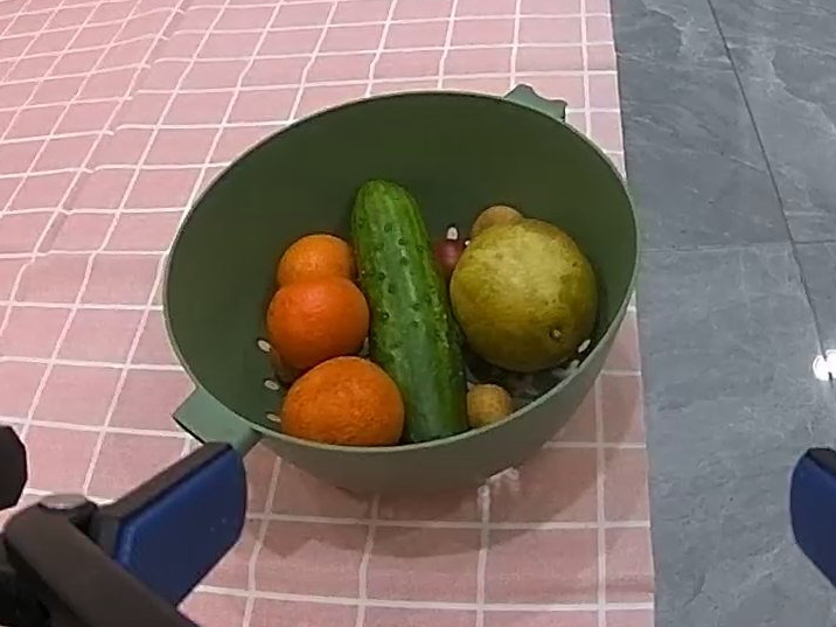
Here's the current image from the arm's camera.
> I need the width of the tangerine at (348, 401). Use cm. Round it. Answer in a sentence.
The span of the tangerine at (348, 401) from edge to edge is 4 centimeters.
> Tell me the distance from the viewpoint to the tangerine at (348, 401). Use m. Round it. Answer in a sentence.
In camera coordinates, the tangerine at (348, 401) has a depth of 0.31 meters.
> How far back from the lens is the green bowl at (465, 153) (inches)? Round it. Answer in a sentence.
Looking through the camera, the green bowl at (465, 153) is about 17 inches away.
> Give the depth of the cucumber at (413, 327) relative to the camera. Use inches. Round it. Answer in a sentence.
Along the camera's viewing axis, the cucumber at (413, 327) is 14 inches out.
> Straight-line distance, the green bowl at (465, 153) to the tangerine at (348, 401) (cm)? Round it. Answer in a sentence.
distance from the green bowl at (465, 153) to the tangerine at (348, 401) is roughly 16 centimeters
